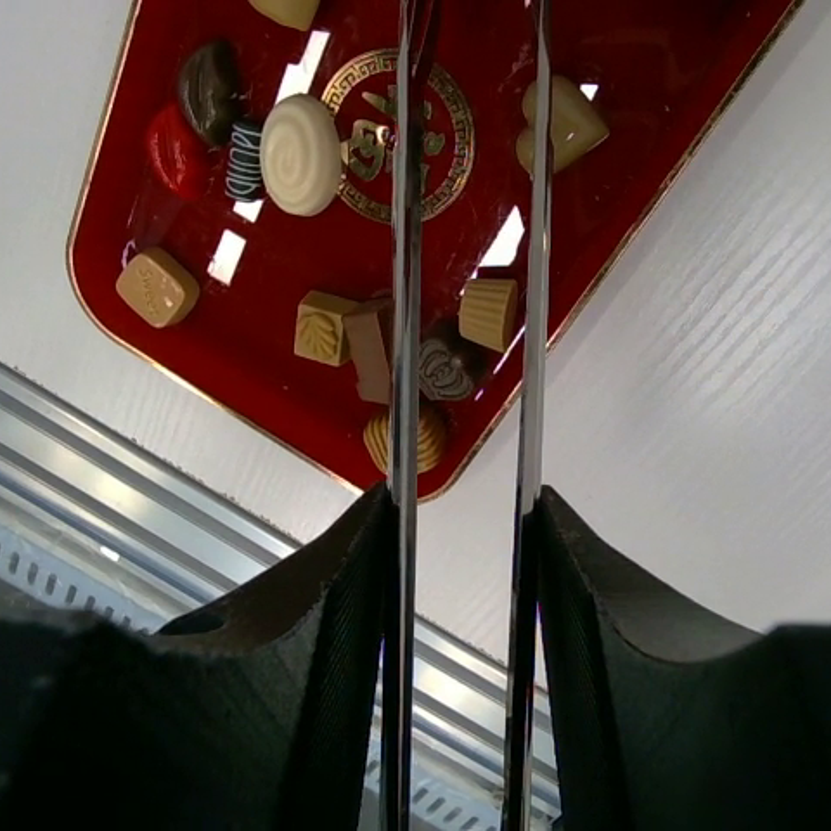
Would you mind estimating how wide the chocolate at column 208, row 87 is, in inches? Just the number. -> 0.7
Next, the distance between the red tray at column 667, row 61 and the chocolate at column 208, row 87. Measure in inches. Just the number. -> 5.7
depth of the red tray
Measure in inches. Just the number. -> 7.8
